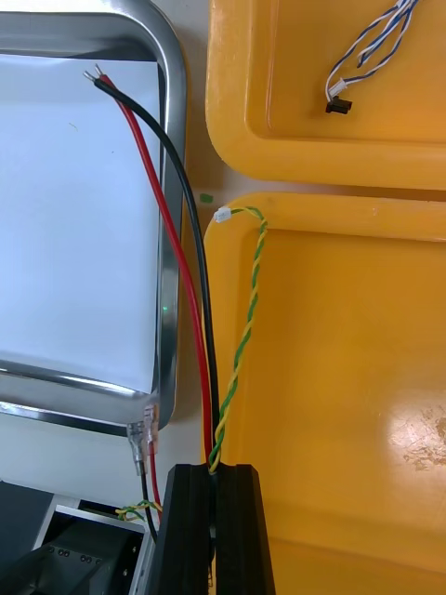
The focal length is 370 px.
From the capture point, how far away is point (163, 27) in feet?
0.546

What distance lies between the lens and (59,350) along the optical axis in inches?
10.90

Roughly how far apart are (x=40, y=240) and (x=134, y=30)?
139 millimetres

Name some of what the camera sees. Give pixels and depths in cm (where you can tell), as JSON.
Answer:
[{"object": "tray", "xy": [175, 119], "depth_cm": 17.9}, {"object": "twisted yellow-green cable", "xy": [247, 327]}]

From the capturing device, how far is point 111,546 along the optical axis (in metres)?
0.561

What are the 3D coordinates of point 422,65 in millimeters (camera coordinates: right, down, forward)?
(101, -113, 176)

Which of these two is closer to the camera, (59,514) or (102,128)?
(102,128)

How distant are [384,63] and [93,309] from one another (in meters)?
0.223

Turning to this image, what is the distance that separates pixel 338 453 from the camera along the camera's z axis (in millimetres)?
266

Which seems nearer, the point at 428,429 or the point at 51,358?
the point at 428,429

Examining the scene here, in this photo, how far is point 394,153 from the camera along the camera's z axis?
135 mm

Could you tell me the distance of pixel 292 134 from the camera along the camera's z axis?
0.644 ft

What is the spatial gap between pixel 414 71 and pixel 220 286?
14.3cm

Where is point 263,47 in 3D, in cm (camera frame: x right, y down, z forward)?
(2.1, -11.0, 16.0)

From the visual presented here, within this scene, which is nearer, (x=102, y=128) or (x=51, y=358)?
(x=102, y=128)

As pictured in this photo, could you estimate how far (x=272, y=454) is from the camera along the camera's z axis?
0.277 meters

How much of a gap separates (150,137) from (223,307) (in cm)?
11.1

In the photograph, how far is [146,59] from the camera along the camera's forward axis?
18.9cm
